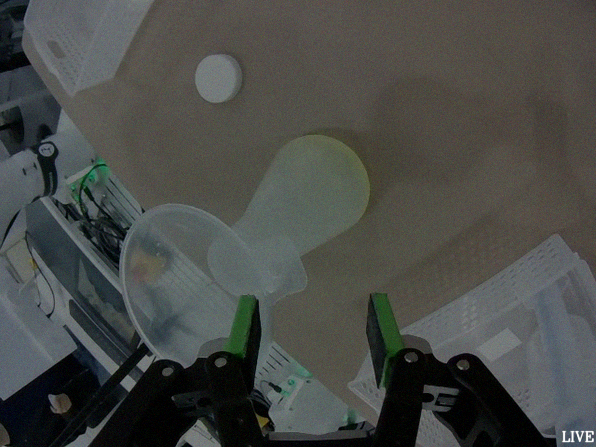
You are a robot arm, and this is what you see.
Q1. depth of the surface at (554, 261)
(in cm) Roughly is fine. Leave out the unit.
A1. 24

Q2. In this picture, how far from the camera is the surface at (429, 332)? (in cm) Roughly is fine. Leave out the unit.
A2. 33

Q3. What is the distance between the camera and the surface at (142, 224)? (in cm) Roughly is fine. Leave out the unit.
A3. 16

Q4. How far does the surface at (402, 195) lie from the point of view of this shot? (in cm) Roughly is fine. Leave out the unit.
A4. 32

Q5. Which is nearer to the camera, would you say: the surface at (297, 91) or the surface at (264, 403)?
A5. surface at (297, 91)

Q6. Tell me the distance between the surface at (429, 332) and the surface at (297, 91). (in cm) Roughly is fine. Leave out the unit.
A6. 28

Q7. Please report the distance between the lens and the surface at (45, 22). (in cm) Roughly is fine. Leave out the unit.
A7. 33

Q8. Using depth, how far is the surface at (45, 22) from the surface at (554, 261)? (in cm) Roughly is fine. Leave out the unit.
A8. 71

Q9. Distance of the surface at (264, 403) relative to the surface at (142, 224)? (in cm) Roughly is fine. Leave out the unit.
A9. 79

